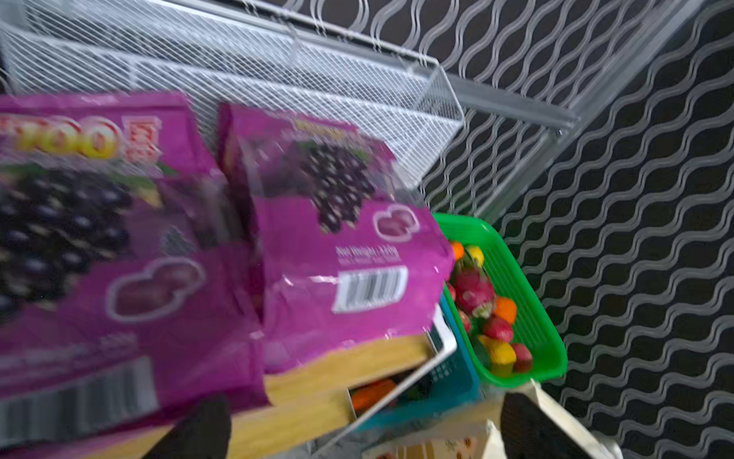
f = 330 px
1. camera to the spot at (128, 280) distance pls
Roughly is fine.
142 millimetres
2. How far is the spot at (24, 285) from me, looking through this camera? Roughly is fine.
125 millimetres
3. Give me the depth of the spot at (257, 115). Roughly is fine.
227 millimetres
4. Which has more distance from the camera: the spot at (655, 453) or the spot at (177, 305)?
the spot at (655, 453)
5. Could you estimate how far the spot at (548, 332) is from the camera? Roughly is fine.
724 millimetres
